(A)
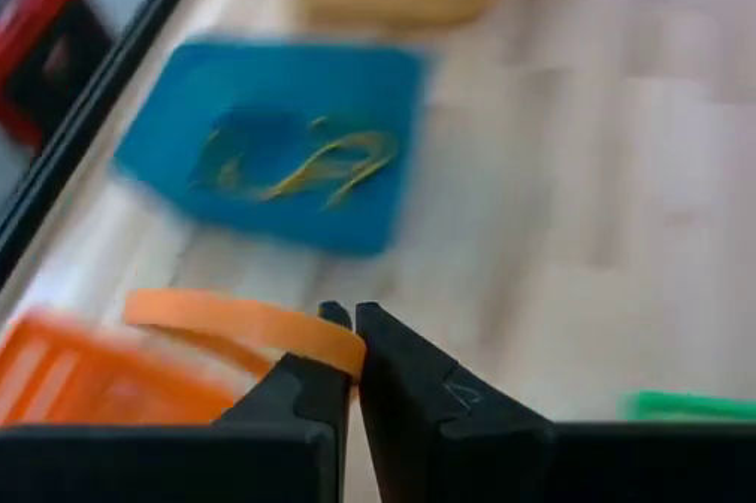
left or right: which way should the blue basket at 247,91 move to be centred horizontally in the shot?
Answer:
Right.
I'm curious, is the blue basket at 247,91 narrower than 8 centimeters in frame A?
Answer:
No.
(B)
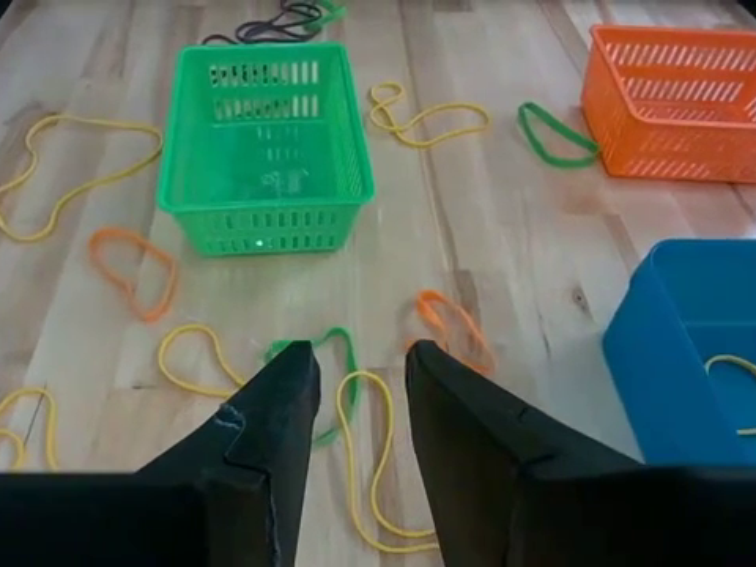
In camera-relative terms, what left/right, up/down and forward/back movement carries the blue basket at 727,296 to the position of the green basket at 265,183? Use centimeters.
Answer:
25.3 centimeters to the left; 7.4 centimeters up; 7.9 centimeters forward.
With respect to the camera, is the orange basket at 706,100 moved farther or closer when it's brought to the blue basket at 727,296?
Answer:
Closer.
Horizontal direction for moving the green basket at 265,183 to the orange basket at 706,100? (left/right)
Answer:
Right.
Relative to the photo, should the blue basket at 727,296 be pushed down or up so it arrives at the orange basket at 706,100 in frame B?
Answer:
Up.
